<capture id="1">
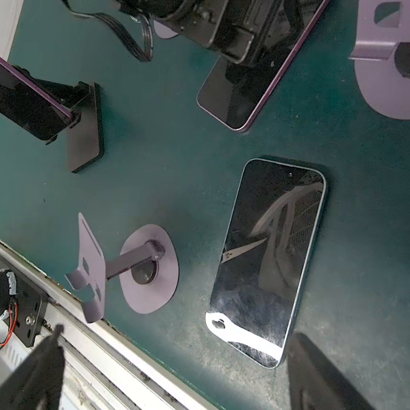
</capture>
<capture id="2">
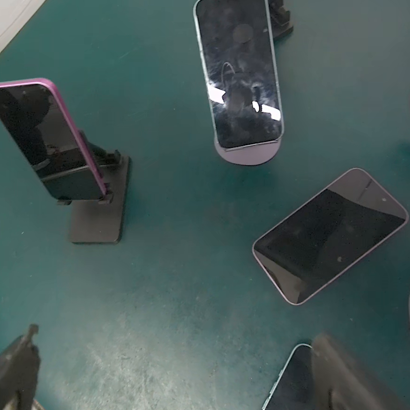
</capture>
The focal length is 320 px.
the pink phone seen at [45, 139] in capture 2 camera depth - 314 mm
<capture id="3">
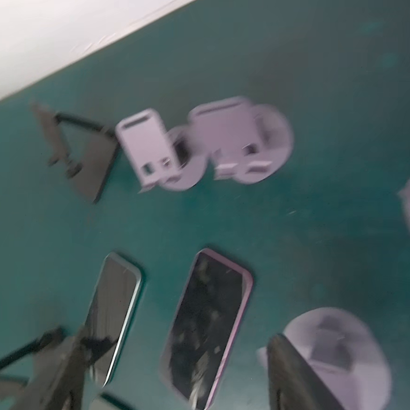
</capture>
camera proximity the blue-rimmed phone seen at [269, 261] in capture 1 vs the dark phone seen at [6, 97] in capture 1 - the blue-rimmed phone
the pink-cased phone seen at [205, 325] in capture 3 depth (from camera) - 346 mm
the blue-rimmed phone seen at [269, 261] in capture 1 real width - 69 mm
